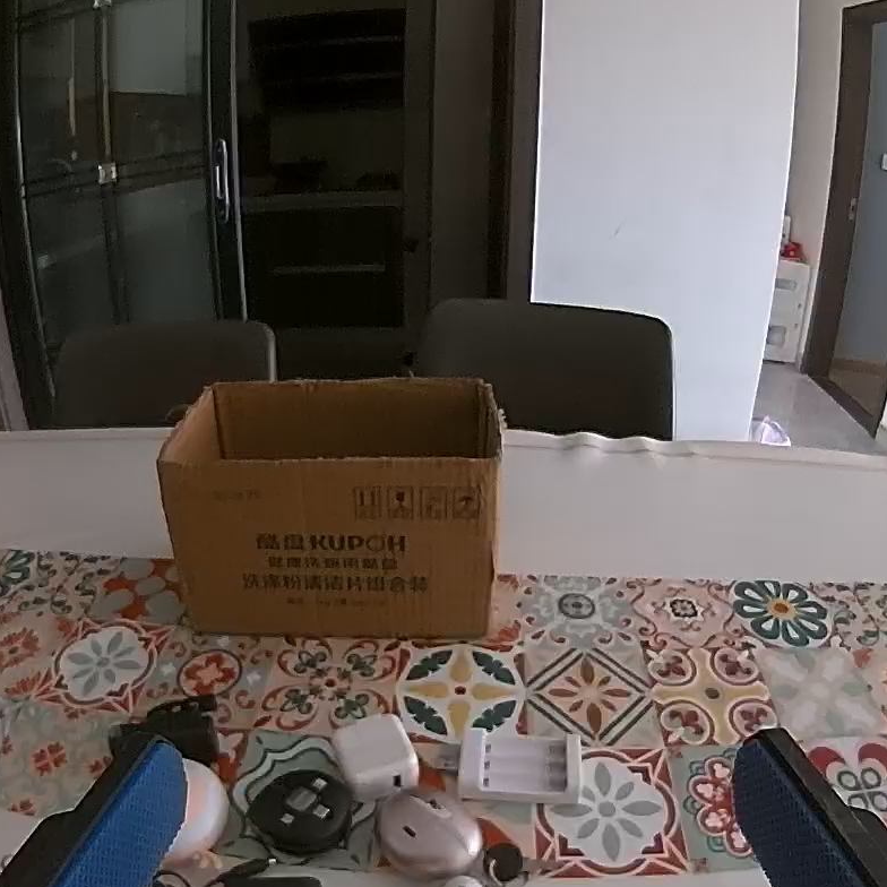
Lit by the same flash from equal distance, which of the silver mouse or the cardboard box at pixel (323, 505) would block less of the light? The silver mouse
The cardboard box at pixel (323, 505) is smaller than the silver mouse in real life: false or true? False
